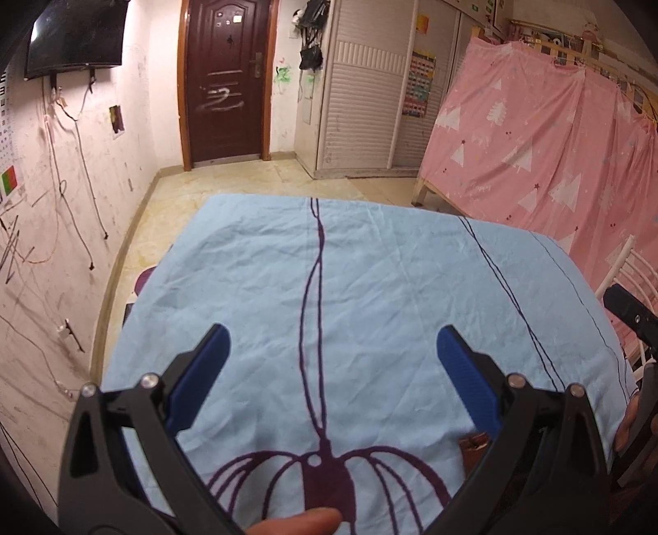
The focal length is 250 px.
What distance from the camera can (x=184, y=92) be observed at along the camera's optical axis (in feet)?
5.298

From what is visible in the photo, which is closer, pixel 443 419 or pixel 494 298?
pixel 443 419

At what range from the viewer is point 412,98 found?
193.5 centimetres

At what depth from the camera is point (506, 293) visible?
0.723ft

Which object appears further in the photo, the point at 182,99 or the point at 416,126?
the point at 416,126

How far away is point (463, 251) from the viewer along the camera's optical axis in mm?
265

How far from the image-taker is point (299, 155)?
2.372m

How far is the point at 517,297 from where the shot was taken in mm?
217

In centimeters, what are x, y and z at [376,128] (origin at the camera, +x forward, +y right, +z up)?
(200.9, 38.8, 116.0)

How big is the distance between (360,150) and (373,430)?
2.267 m

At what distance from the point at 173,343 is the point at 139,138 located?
218.4 cm

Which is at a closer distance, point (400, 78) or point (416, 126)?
point (400, 78)

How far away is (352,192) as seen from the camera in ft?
6.615

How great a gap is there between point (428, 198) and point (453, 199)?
1.589ft

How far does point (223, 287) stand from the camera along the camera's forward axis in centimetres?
18.5

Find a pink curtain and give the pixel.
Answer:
(555, 144)

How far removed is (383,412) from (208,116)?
259.1 cm

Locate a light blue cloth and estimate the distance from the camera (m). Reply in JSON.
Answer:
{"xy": [370, 280], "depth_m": 0.212}

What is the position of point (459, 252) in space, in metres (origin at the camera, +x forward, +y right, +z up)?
(0.264, 0.143, 0.009)
